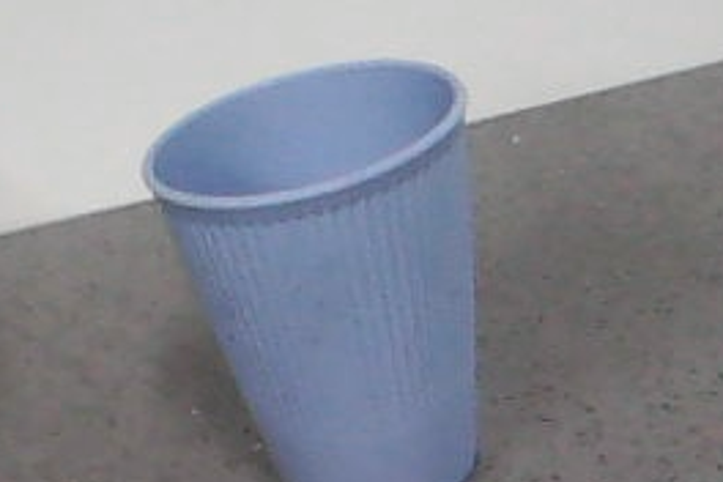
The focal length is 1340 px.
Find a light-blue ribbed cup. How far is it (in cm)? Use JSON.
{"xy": [316, 190], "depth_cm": 29.5}
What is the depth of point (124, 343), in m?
0.491
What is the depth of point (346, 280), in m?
0.309
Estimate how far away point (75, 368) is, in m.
0.485
